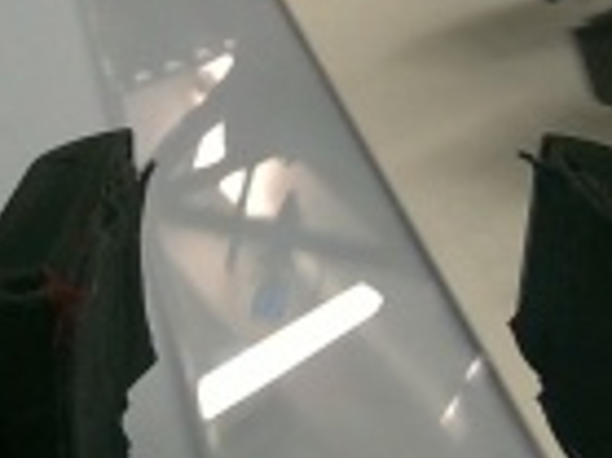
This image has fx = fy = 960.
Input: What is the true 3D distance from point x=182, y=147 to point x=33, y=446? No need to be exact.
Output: 17 cm
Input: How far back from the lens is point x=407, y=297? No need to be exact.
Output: 22 cm
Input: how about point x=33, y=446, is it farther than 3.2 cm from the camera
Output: yes
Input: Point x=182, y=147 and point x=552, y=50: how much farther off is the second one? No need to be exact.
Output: 5 cm
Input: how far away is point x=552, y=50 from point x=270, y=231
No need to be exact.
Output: 12 cm
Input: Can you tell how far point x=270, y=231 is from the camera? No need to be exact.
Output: 22 cm
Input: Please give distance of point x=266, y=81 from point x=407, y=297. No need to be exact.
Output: 8 cm
